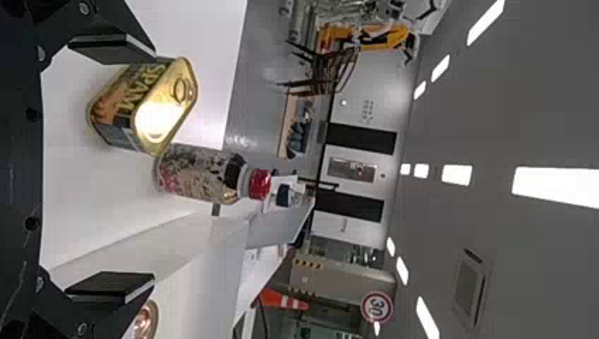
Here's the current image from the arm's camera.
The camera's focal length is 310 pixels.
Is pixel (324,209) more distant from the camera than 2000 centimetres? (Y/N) N
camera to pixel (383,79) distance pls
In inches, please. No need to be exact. It's 314 inches away.
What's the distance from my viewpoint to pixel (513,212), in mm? It's 3001 millimetres away.
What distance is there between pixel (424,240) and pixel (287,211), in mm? 4931 millimetres
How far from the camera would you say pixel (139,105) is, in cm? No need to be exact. 25 centimetres from the camera.
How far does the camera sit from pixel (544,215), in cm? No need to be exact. Roughly 257 centimetres from the viewpoint.
